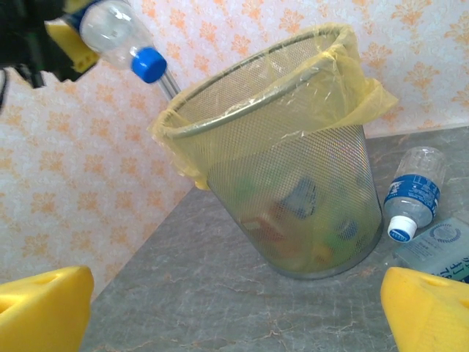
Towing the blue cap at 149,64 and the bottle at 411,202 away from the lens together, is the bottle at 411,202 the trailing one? no
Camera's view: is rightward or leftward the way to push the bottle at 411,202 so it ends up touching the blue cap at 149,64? leftward
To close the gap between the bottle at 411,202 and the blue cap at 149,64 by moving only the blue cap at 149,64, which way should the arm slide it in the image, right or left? right
